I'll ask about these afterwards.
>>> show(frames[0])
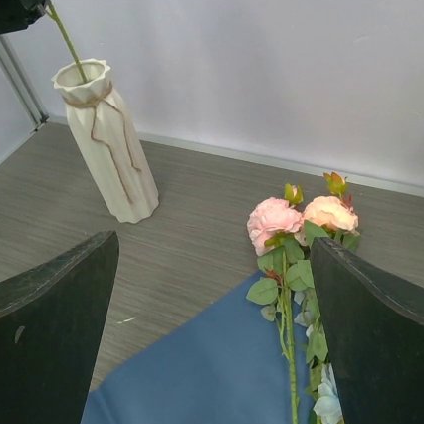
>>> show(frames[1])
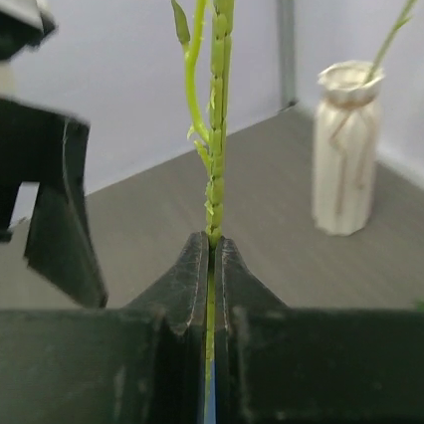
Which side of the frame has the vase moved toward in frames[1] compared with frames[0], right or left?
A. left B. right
B
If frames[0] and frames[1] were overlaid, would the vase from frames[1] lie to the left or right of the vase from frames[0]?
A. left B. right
B
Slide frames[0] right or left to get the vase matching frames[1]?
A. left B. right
B
